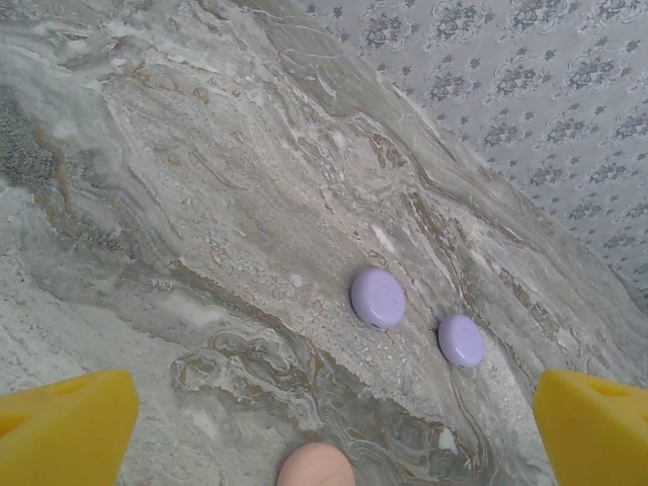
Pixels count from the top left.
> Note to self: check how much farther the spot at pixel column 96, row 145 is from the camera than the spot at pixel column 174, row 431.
Approx. 1.6in
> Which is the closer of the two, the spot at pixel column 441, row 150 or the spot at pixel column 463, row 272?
The spot at pixel column 463, row 272
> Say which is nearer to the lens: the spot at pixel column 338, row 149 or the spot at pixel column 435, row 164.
The spot at pixel column 338, row 149
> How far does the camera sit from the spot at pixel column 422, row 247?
Approx. 16.1in
